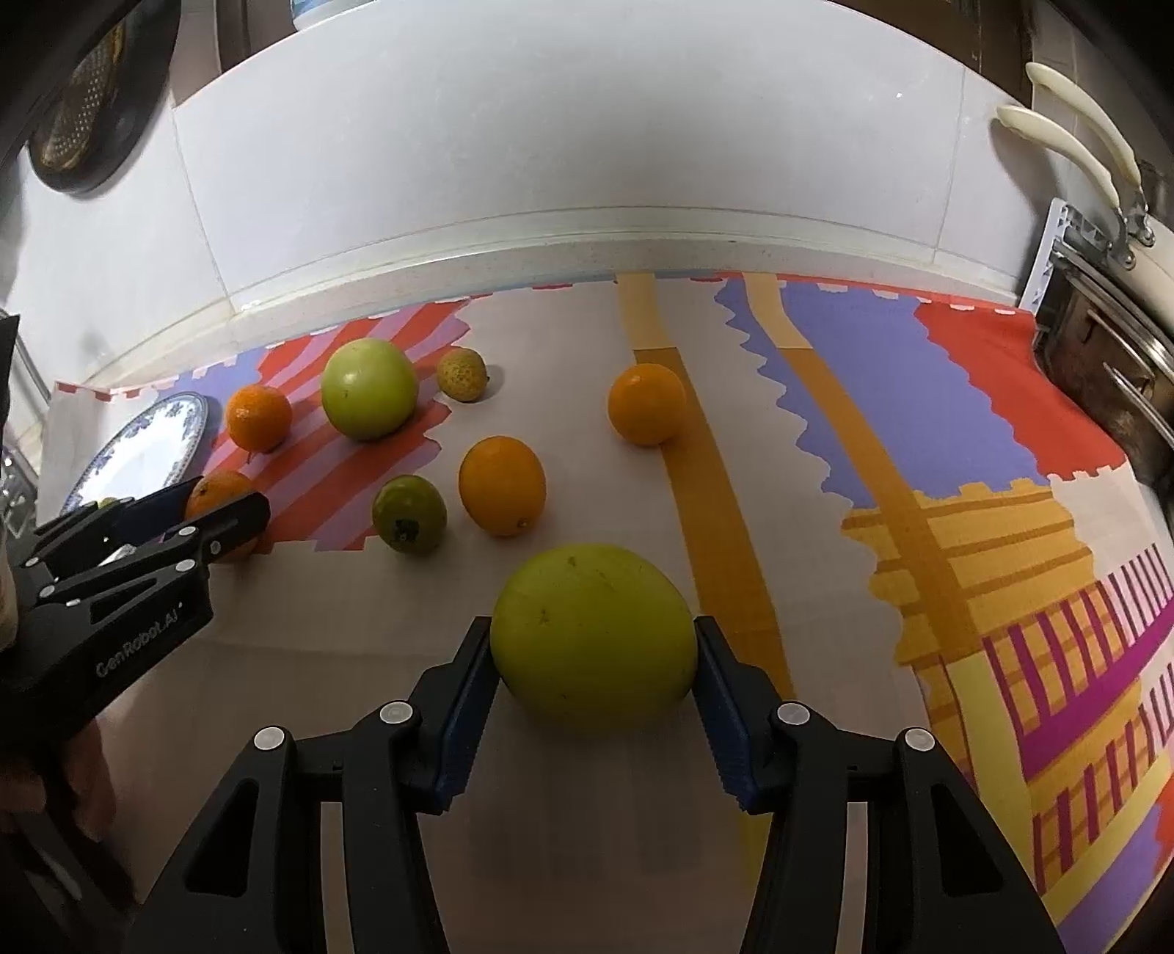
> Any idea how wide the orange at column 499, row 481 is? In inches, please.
1.2in
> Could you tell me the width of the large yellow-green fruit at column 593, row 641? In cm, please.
4.6cm
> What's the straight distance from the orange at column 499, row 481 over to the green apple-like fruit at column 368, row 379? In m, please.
0.092m
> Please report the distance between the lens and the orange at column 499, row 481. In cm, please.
14.9cm
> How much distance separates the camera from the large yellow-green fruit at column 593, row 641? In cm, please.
8.9cm
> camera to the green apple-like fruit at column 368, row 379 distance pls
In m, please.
0.182m
